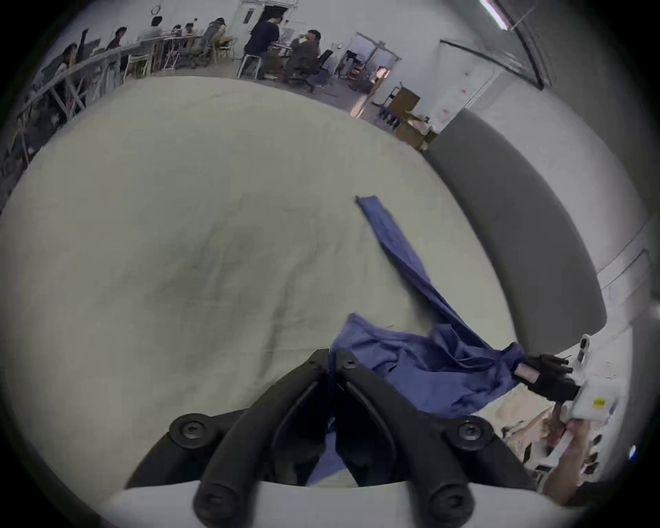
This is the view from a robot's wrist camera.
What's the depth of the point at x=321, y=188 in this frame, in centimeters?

Maybe 39.7 cm.

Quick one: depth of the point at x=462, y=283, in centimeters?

50.5 cm from the camera.

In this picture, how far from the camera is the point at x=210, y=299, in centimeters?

The camera is 20.3 cm from the point at x=210, y=299.

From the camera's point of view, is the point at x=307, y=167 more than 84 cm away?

No

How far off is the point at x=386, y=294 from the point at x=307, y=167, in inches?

Estimated: 12.9 in.

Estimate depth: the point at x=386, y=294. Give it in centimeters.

33.4 cm or so.

